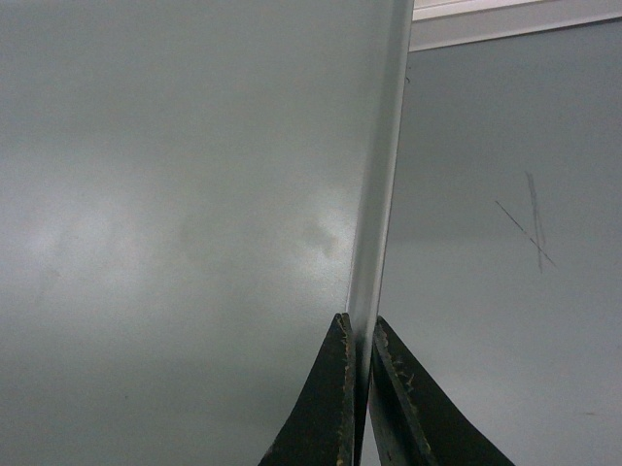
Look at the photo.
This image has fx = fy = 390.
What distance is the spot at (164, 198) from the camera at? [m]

0.13

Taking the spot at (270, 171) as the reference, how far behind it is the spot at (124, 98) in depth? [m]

0.02

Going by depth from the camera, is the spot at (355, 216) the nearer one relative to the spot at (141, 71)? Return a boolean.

True

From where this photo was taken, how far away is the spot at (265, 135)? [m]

0.13

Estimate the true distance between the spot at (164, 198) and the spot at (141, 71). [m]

0.06

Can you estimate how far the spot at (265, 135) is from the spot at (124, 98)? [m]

0.06

